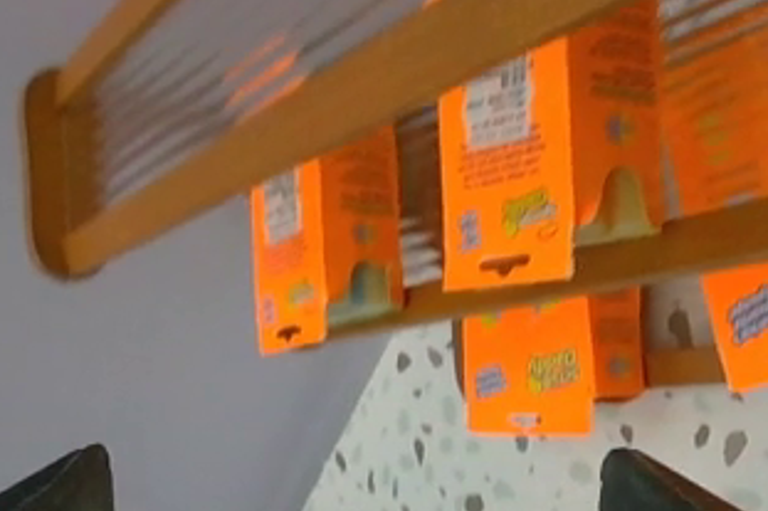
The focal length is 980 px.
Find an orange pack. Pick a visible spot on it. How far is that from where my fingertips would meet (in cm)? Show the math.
Where the fingertips would meet: at (353, 475), depth ≈ 14.9 cm
Orange pack: at (324, 220), depth ≈ 45.0 cm
Ahead = object depth - fingertip depth = 45.0 - 14.9 = 30.1 cm
Right of the fingertips ≈ -1.6 cm
Down from the fingertips ≈ -8.1 cm
Distance = sqrt(ahead^2 + right^2 + down^2) = sqrt(30.1^2 + (-1.6)^2 + (-8.1)^2) = 31.2 cm
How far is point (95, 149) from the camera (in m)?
0.491
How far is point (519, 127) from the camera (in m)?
0.337
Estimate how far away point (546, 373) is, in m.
0.527
